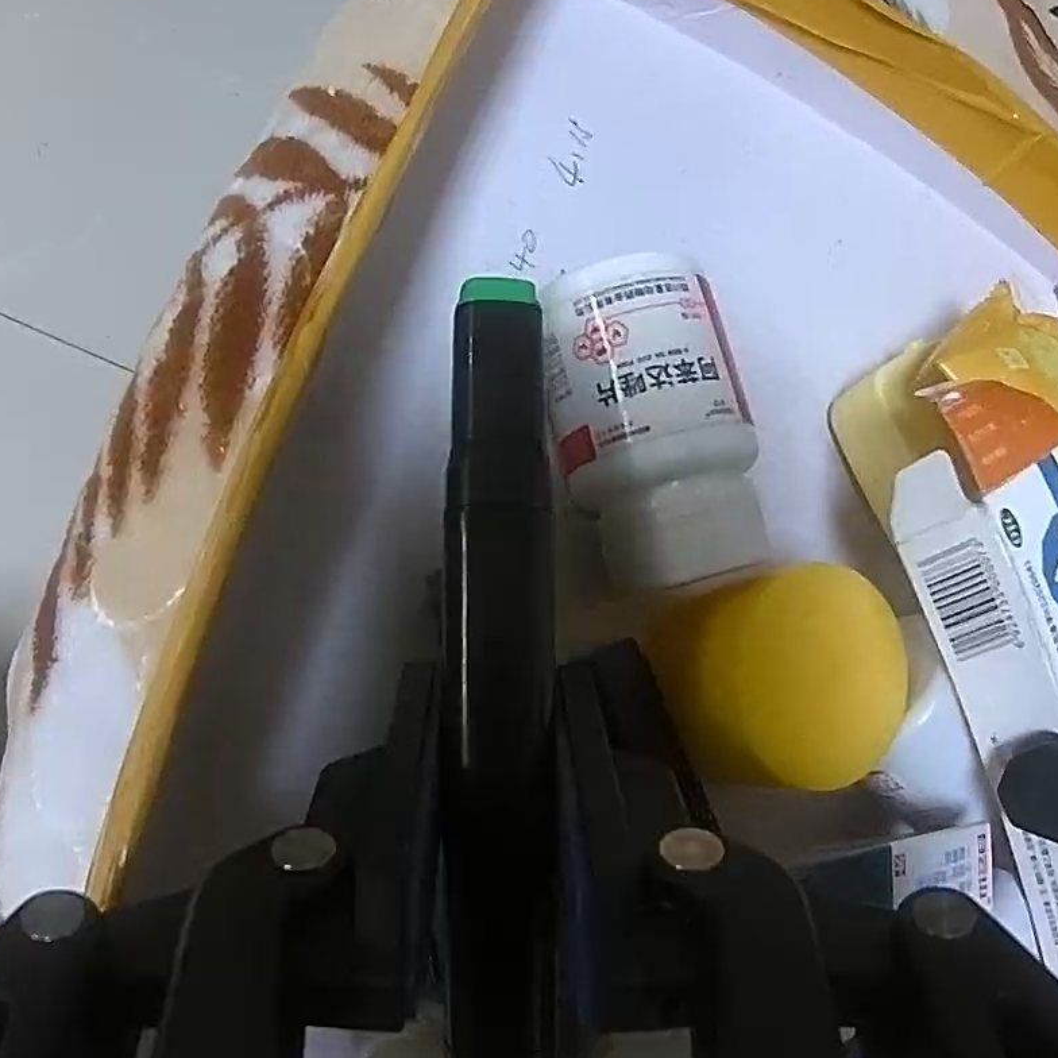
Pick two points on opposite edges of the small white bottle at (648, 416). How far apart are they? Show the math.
Actual size ≈ 5.4 cm
Opposite edges: (605, 261), (694, 581)
Size in the image = sqrt((694 - 605)^2 + (581 - 261)^2) = 332 px
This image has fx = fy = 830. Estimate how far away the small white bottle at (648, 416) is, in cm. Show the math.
Distance = focal length * actual size / size in the image = 830 * 5.4 / 332 = 13.5 cm
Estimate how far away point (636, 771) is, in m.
0.092
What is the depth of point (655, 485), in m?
0.130
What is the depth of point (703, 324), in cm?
13.6
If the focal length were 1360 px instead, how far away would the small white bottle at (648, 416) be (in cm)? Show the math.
Distance = focal length * actual size / size in the image = 1360 * 5.4 / 332 = 22.1 cm
